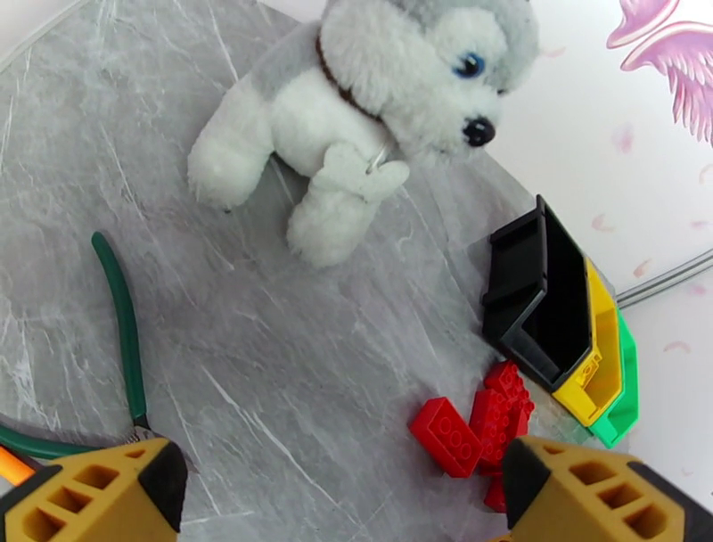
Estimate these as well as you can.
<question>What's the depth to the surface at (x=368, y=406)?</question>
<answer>about 24.9 cm</answer>
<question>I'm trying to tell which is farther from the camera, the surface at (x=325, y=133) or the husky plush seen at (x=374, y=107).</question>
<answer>the surface at (x=325, y=133)</answer>
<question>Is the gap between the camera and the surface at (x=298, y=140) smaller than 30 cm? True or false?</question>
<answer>true</answer>
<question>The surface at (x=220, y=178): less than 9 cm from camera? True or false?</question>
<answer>false</answer>
